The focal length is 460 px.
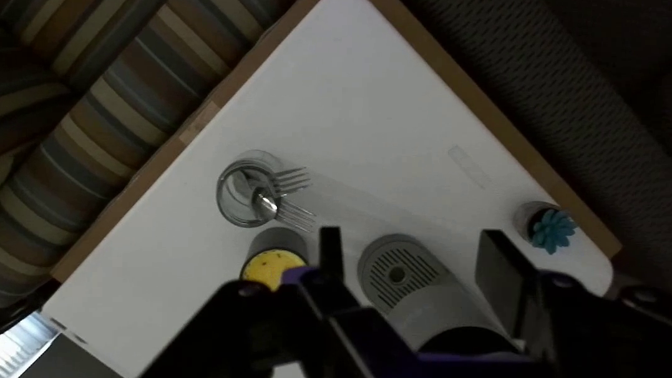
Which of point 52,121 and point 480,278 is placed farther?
point 52,121

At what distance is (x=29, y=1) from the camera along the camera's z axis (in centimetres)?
78.7

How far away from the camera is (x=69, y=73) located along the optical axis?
81.2cm

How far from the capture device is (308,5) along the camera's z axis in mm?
619

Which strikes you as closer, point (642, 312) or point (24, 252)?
point (642, 312)

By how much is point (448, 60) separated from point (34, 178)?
24.46 inches

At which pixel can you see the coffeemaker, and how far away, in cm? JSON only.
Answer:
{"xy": [444, 311], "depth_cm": 40.3}

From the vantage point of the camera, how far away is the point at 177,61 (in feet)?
2.13

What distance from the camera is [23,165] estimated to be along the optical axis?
26.55 inches

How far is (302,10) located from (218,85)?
0.496 feet

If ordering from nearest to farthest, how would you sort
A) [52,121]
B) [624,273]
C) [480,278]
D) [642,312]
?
[642,312], [480,278], [52,121], [624,273]

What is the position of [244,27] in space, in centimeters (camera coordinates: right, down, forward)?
(-12.8, -22.7, 65.0)

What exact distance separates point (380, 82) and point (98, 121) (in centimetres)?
40.5

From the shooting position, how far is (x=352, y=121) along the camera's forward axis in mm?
626

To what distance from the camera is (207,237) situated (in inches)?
25.14

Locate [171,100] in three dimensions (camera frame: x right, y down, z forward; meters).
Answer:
(-0.236, -0.128, 0.663)

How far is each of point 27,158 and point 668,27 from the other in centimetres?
113.6

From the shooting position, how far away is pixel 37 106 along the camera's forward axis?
718mm
